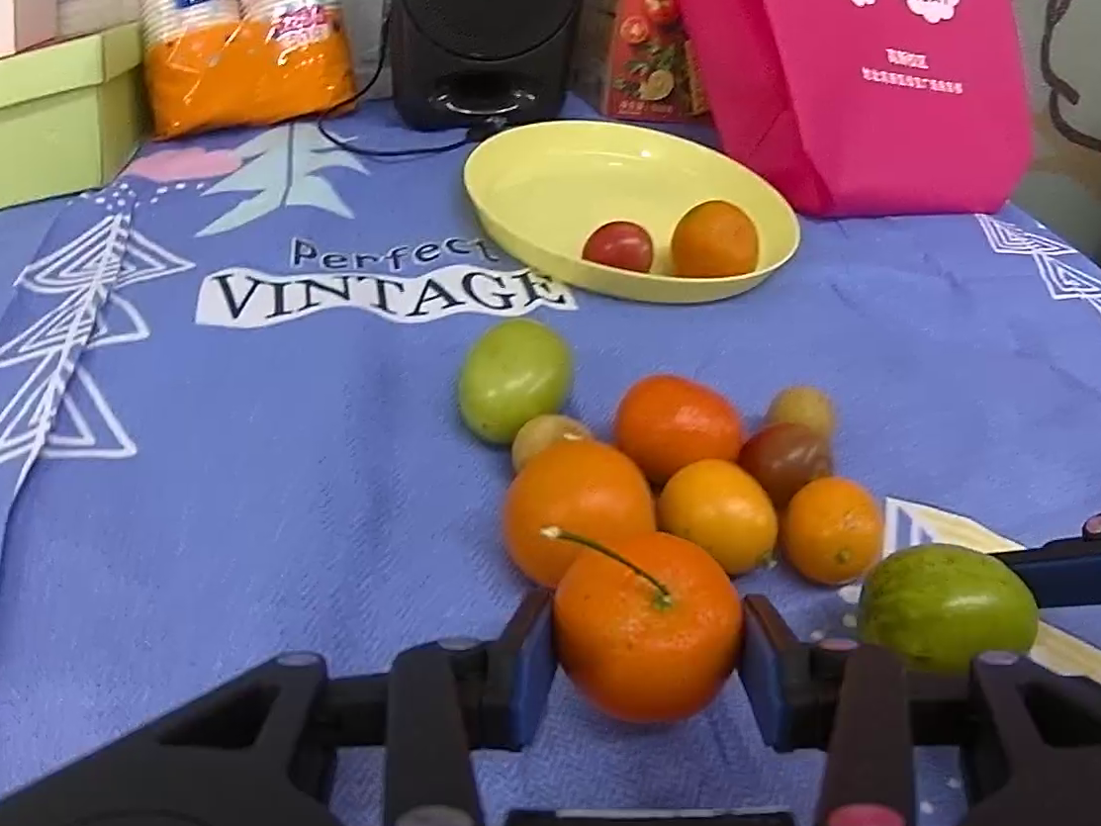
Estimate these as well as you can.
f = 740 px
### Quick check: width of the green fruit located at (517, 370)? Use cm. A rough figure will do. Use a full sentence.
A grasp on the green fruit located at (517, 370) requires a jaw opening of about 5 centimetres.

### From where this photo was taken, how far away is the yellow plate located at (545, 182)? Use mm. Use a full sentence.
Seen from the camera, the yellow plate located at (545, 182) lies at a depth of 424 millimetres.

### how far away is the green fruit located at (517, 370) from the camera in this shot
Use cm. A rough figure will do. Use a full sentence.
The depth of the green fruit located at (517, 370) is 25 centimetres.

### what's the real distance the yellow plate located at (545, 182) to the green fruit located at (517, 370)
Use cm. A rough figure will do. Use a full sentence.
From the yellow plate located at (545, 182) to the green fruit located at (517, 370) it is 22 centimetres.

